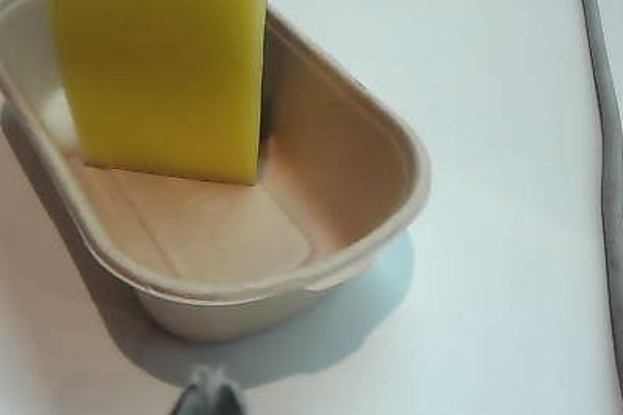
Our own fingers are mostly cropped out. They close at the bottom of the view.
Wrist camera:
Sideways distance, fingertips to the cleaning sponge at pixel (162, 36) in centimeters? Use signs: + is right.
-3.0

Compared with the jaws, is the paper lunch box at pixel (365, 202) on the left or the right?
right

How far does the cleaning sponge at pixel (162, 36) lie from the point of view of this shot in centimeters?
23.0

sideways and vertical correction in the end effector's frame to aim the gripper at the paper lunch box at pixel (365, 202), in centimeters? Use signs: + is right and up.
(4.0, -7.7)

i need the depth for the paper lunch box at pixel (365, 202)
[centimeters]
25.6

